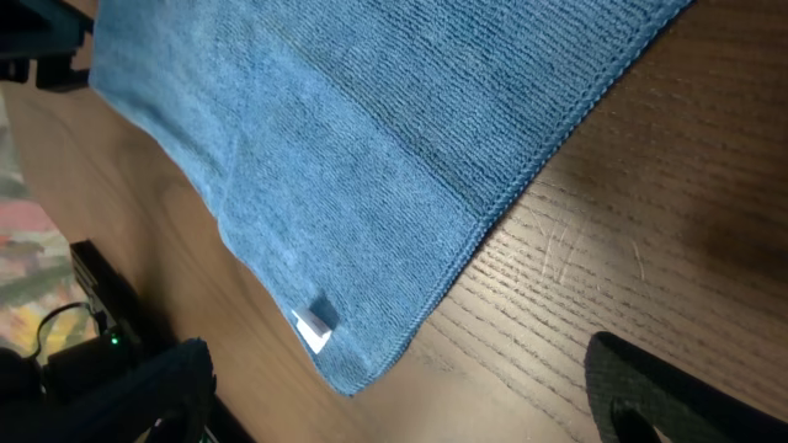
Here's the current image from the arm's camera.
Prompt: Give the small white tag's coordinates in the camera frame, in m, with axes x right, y down, z forward.
Response: -0.041, 0.062, 0.217

